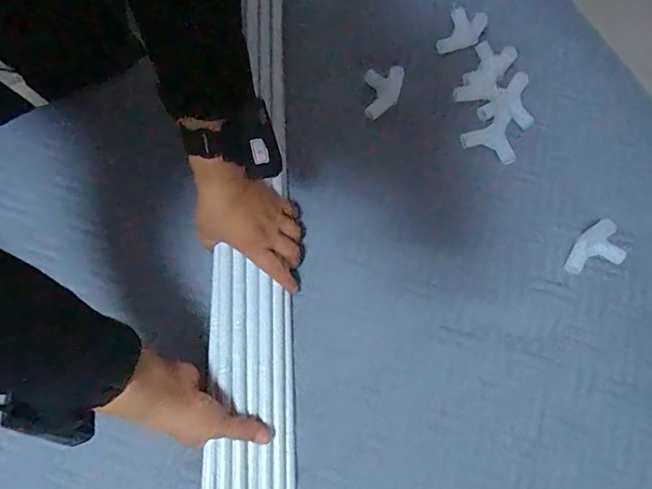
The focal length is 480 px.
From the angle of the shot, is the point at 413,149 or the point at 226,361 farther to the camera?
the point at 413,149

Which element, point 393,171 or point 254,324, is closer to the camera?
point 254,324

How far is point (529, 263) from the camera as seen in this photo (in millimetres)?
585

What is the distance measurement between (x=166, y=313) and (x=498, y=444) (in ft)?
1.356

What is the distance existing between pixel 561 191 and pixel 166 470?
582 millimetres

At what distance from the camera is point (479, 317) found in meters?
0.571

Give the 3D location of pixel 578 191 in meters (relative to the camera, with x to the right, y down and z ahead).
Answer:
(0.329, -0.069, 0.622)

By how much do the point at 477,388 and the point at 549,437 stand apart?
0.088m

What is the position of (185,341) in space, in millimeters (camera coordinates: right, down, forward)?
(-173, 119, 586)

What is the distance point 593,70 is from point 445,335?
0.429m

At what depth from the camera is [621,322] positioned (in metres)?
0.556

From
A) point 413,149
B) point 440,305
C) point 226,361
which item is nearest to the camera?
point 226,361

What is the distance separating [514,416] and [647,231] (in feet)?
0.968

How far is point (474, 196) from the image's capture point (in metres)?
0.619

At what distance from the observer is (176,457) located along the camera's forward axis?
0.517 meters

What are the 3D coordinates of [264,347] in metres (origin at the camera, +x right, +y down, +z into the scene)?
(-0.068, 0.113, 0.527)

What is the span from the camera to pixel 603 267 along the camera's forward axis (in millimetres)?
567

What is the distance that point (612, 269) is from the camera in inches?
22.41

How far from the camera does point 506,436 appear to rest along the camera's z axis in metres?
0.515

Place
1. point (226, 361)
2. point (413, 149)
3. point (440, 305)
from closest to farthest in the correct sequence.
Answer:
point (226, 361), point (440, 305), point (413, 149)

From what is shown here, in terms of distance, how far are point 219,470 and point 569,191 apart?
21.18 inches

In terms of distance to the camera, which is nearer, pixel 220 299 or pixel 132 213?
pixel 220 299

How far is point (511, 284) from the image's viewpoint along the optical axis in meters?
0.583
